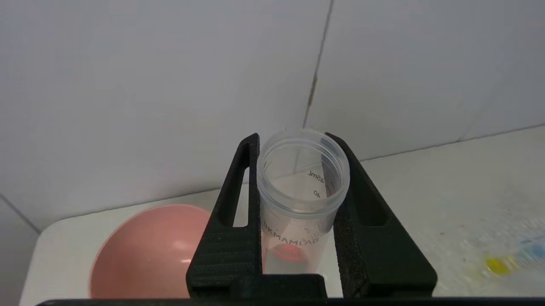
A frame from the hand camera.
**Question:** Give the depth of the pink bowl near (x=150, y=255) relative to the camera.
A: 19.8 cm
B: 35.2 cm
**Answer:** B: 35.2 cm

